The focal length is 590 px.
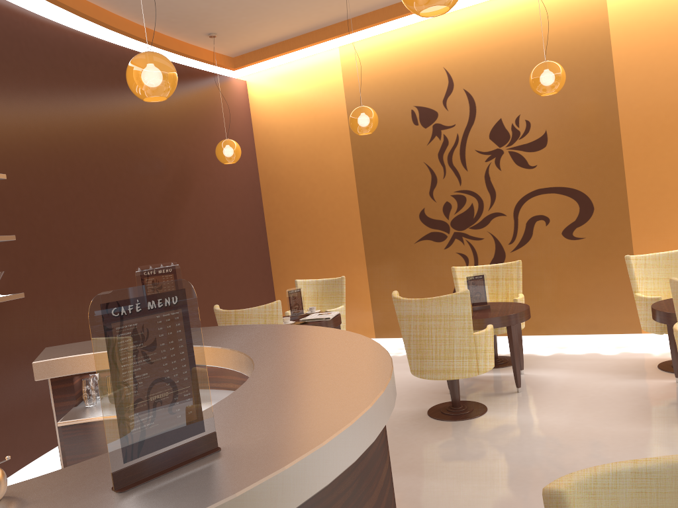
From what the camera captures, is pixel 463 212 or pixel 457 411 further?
pixel 463 212

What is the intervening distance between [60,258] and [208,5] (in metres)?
2.93

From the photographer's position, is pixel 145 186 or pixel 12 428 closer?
pixel 12 428

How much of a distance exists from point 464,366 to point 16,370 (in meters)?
3.39

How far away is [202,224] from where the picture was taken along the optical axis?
7182 millimetres

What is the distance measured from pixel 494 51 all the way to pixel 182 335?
240 inches

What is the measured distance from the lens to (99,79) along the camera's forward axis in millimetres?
5889

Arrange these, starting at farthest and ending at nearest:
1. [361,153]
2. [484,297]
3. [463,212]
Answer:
[361,153] > [463,212] > [484,297]

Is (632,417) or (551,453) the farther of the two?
(632,417)

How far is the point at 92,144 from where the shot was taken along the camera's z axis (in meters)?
5.69

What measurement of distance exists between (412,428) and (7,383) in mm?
3043

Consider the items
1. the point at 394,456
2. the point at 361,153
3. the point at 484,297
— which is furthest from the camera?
the point at 361,153

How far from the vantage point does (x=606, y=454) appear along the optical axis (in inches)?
142

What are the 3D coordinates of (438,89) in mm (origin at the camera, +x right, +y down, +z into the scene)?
(1169, -1931, 6890)

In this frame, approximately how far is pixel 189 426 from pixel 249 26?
6170 millimetres

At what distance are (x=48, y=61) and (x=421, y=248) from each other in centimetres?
443

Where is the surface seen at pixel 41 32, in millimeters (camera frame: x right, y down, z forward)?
(-2641, -1966, 5211)

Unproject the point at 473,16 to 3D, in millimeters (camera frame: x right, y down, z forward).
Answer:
(1509, -2671, 6608)

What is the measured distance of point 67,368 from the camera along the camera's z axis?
3062 mm

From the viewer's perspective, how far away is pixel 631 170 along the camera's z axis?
19.6 ft

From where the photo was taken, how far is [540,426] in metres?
4.17

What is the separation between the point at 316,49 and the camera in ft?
24.6

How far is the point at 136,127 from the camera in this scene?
249 inches
